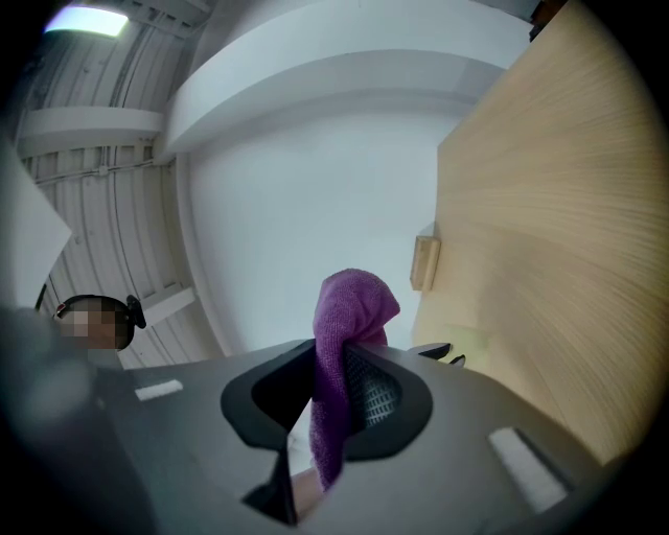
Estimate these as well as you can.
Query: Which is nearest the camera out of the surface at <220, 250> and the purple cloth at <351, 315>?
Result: the purple cloth at <351, 315>
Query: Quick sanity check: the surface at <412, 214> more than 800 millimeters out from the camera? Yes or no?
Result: no
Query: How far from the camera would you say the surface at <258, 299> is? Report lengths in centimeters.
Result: roughly 107.9 centimeters
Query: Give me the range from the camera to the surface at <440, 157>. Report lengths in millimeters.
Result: roughly 501 millimeters
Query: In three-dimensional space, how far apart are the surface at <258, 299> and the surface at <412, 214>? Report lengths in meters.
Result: roughly 1.110 meters
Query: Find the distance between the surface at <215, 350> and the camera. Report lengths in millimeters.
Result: roughly 1476 millimeters
